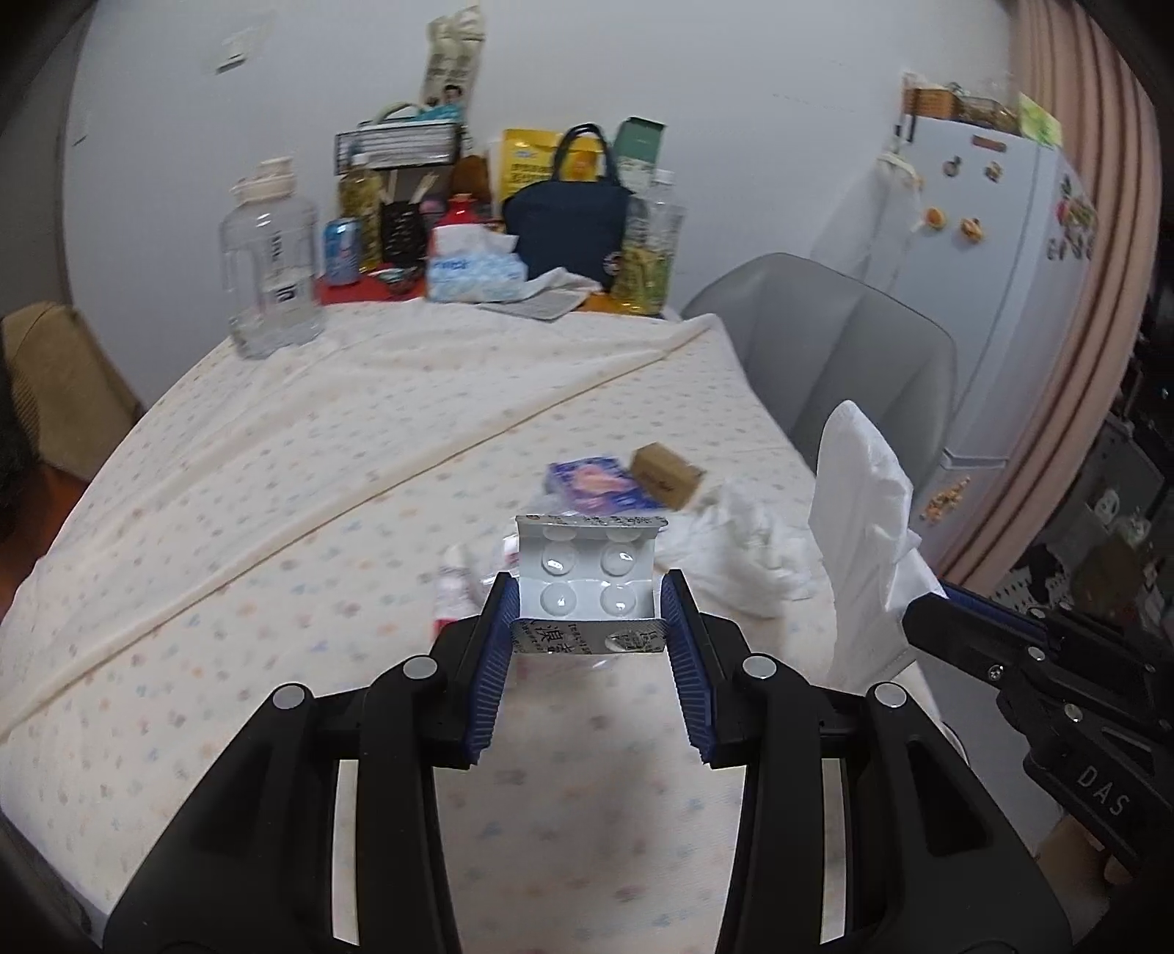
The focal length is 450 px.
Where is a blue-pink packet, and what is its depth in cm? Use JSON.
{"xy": [598, 485], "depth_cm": 29.3}
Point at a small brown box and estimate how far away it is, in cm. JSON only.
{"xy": [662, 477], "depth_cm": 30.7}
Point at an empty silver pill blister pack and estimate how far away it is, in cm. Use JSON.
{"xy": [587, 581], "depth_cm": 12.7}
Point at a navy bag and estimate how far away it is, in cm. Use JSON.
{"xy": [569, 224], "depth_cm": 64.4}
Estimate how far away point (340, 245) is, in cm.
58.3
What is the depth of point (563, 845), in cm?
13.9
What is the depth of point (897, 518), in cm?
12.1
